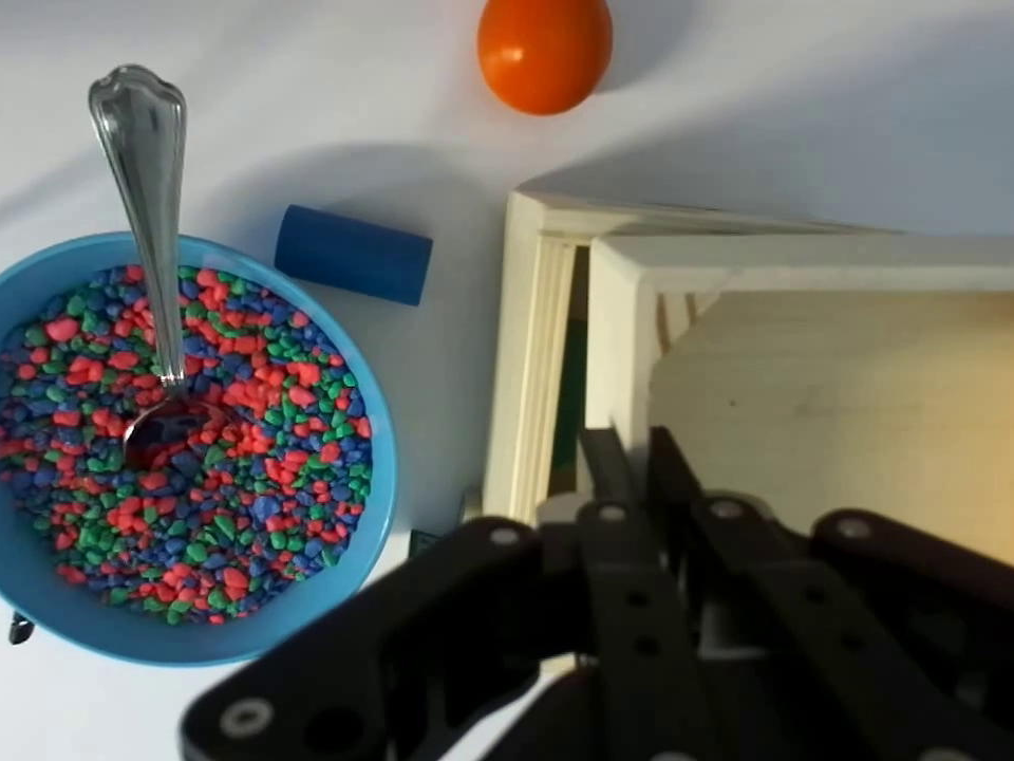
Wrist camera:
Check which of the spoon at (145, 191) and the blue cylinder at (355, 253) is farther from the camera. The blue cylinder.
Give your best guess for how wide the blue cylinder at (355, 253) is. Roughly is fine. 3 centimeters.
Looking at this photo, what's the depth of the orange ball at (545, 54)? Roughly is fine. 28 centimeters.
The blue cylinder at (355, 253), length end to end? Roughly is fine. 6 centimeters.
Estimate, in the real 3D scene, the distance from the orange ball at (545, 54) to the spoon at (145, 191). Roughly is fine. 15 centimeters.
